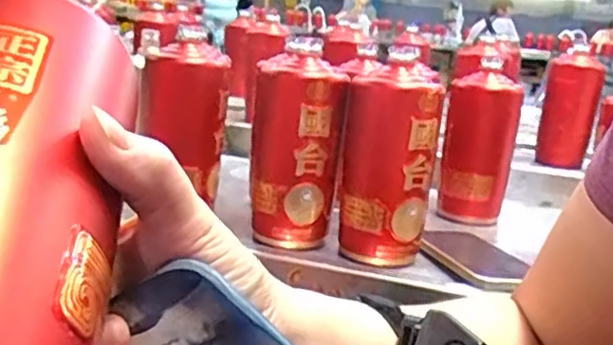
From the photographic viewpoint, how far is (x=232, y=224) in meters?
0.75

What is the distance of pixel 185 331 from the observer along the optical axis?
219 mm

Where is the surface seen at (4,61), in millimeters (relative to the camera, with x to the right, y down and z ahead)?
(-93, -34, 196)

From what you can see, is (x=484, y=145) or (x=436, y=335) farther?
(x=484, y=145)

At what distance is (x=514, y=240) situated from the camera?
0.93 m

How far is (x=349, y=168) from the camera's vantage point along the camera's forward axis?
58.8 centimetres

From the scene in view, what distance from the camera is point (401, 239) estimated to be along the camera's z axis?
0.57 meters

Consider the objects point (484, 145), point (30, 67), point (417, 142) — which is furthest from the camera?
point (484, 145)

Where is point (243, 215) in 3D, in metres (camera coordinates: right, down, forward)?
(-0.075, 0.051, 0.762)

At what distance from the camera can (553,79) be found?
3.423ft

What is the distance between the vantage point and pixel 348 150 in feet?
1.93

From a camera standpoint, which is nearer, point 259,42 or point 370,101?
point 370,101

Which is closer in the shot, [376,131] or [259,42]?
[376,131]

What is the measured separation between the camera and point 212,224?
0.23 metres

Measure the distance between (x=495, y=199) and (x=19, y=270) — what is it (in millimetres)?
662

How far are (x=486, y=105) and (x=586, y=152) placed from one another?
366mm

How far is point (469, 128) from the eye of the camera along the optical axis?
739 mm

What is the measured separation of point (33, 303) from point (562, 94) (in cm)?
100.7

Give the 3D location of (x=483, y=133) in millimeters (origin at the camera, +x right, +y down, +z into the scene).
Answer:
(205, -46, 743)

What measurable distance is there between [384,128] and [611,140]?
10.82 inches

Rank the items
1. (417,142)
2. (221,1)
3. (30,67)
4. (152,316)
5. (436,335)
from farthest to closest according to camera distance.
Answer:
(221,1) > (417,142) > (436,335) > (152,316) > (30,67)

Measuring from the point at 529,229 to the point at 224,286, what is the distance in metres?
0.79

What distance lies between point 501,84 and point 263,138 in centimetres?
30.9
